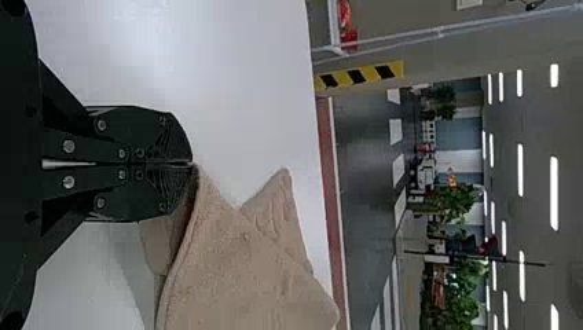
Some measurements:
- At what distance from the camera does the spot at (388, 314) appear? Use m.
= 5.02
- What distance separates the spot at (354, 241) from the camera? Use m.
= 3.59
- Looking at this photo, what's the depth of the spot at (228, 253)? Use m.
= 0.28
